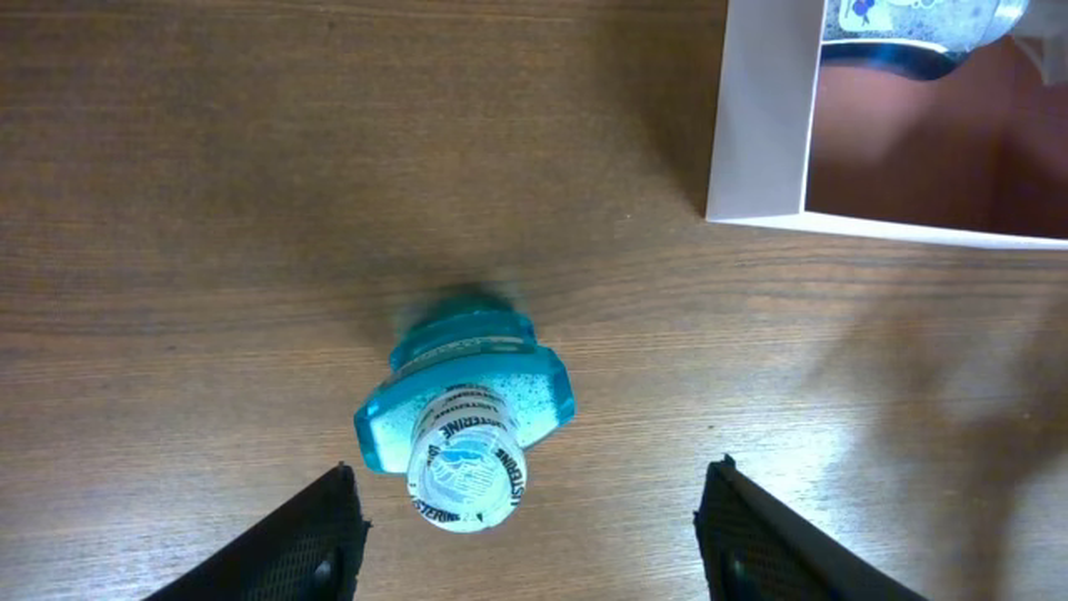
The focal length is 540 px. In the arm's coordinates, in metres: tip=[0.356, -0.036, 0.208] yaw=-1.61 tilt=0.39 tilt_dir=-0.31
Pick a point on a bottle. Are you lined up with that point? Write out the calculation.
Bottle: at (473, 399)
Going straight down, the gripper lands at: (510, 406)
Gap right in the image: about -0.010 m
Gap up in the image: about 0.001 m
Image right, in the arm's axes = (cos(yaw), sin(yaw)) = (cos(-1.61), sin(-1.61)) = (-0.039, -0.999)
Image up, in the arm's axes = (-sin(yaw), cos(yaw)) = (0.999, -0.039)
Move = gap right * image right + gap up * image up = -0.010 * (-0.039, -0.999) + 0.001 * (0.999, -0.039) = (0.001, 0.010) m
New position = tip + move = (0.356, -0.036) + (0.001, 0.010) = (0.357, -0.026) m
Length of the move = sqrt(0.001^2 + 0.010^2) = 0.010 m
Lined up (within 0.02 m)? 0.010 < 0.02, so yes
